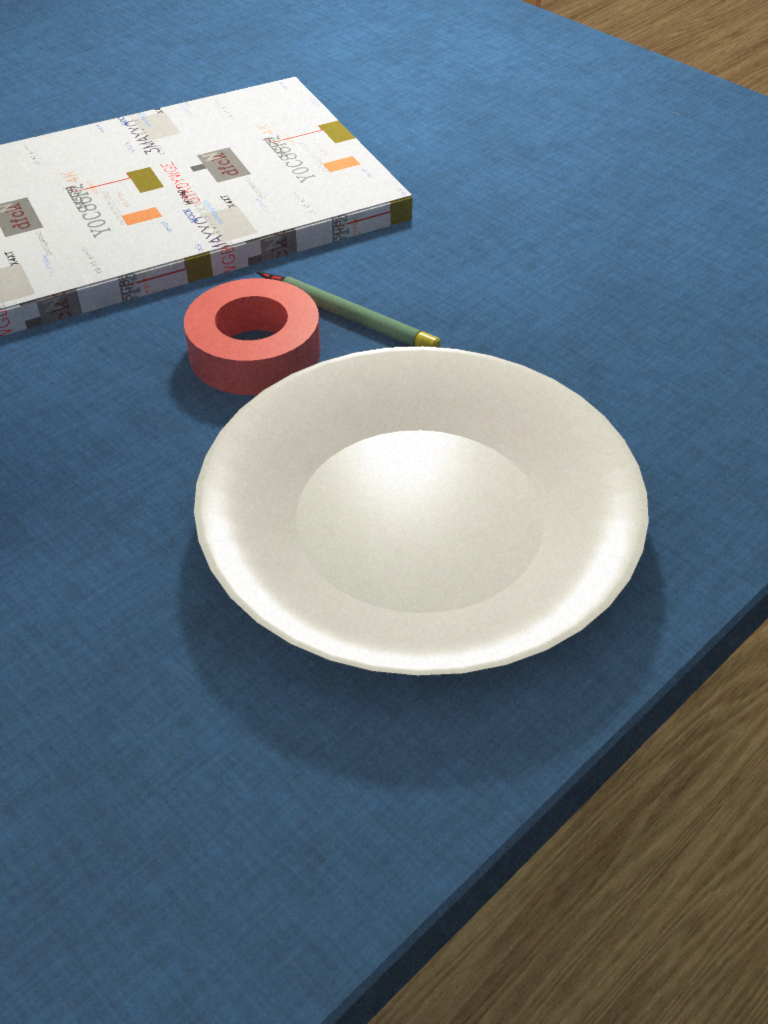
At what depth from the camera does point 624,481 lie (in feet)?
1.366

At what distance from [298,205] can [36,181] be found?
0.139m

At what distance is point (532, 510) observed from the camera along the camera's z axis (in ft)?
1.392

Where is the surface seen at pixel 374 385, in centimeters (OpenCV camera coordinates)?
(-0.4, -5.3, 46.1)

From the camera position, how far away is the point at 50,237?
0.536 m

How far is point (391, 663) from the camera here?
0.359 meters

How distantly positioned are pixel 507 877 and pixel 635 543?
0.406 ft

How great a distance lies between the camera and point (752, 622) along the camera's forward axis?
1.354 feet

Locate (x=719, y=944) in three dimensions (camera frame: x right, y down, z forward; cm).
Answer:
(32.1, 41.3, 105.5)

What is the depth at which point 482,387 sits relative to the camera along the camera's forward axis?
1.506 ft

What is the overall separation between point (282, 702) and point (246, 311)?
0.668 ft

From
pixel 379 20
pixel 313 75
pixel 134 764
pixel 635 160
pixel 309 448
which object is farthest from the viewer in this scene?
pixel 379 20

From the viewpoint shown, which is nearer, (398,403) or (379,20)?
(398,403)

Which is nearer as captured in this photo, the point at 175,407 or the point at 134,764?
the point at 134,764

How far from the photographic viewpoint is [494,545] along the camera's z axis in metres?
0.412

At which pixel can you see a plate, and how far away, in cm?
(421,510), 42.5 cm

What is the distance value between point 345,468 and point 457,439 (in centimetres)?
4.8

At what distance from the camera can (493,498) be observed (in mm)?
429
